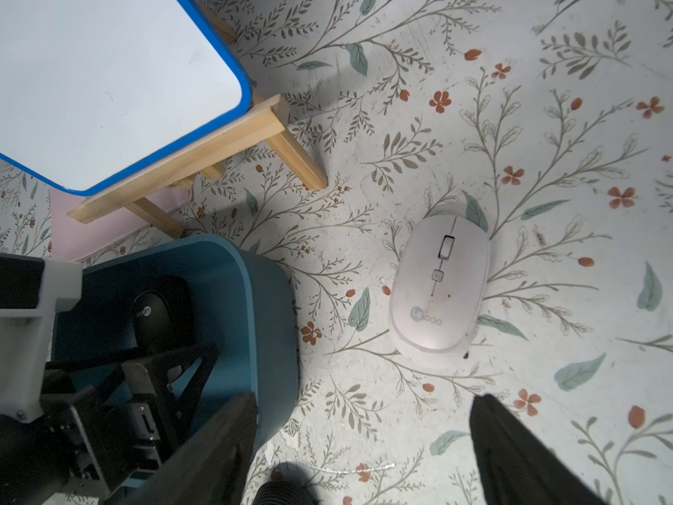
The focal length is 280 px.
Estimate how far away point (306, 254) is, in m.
0.257
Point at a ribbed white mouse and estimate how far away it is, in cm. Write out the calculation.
Location: (435, 299)
Opposite edges: (394, 281), (481, 299)
Size in the image = sqrt((481 - 394)^2 + (299 - 281)^2) = 89 px
Physical size ≈ 5.8 cm
Distance = focal length * physical size / size in the image = 280 * 5.8 / 89 = 18.2 cm
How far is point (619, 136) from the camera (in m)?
0.180
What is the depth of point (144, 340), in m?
0.271
